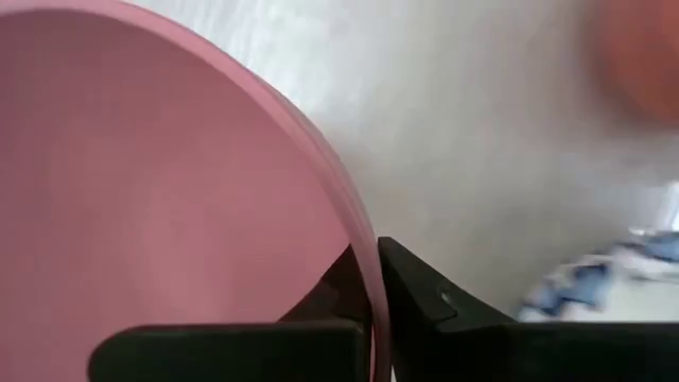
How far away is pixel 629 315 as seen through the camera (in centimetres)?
12.7

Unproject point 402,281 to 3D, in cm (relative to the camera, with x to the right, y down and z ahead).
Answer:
(1.3, 1.9, 7.5)

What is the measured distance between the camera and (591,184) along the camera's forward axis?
19.5 centimetres

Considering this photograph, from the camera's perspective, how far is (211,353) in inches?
1.42

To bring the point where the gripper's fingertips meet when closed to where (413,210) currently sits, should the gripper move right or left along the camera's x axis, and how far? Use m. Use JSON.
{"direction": "right", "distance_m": 0.030}

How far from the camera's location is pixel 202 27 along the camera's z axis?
18.5cm

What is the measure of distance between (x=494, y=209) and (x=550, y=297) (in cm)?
6.3

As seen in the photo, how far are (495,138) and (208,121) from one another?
6.04 inches

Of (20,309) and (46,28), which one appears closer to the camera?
(46,28)

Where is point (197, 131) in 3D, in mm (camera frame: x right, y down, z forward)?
(-50, -21, 117)

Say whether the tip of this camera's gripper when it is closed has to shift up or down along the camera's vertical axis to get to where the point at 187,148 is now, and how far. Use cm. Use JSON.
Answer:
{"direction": "up", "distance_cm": 3.5}

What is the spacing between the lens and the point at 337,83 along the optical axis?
189 mm

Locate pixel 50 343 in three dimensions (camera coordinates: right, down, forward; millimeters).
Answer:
(-112, 57, 130)

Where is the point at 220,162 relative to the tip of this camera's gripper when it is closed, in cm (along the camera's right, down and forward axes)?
(-5.3, -3.0, 1.1)

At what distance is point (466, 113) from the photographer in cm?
19.2

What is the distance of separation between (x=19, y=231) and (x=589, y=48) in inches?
11.13

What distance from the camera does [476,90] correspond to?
0.19 m

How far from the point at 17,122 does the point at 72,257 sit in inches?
2.04

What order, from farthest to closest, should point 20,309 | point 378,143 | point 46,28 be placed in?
point 378,143
point 20,309
point 46,28

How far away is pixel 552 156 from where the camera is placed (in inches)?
7.65

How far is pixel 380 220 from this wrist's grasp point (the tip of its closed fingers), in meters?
0.09

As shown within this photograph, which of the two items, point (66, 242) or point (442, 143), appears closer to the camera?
point (66, 242)

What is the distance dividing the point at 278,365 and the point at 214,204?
0.10 meters

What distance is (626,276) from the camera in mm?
130

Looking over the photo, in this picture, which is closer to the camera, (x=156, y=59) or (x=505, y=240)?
(x=156, y=59)

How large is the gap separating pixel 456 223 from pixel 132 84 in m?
0.17

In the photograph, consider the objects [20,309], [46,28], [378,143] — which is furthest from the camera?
[378,143]
